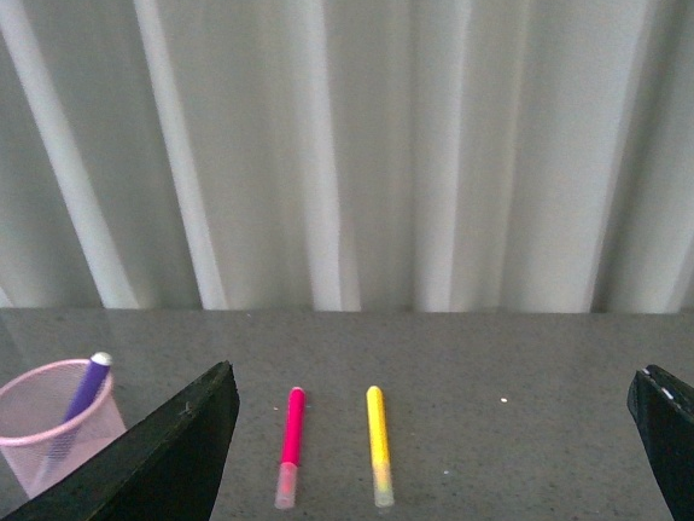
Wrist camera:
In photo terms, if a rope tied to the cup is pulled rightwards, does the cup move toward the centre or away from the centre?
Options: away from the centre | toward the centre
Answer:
toward the centre
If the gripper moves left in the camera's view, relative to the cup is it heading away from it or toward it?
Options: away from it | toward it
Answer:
toward it
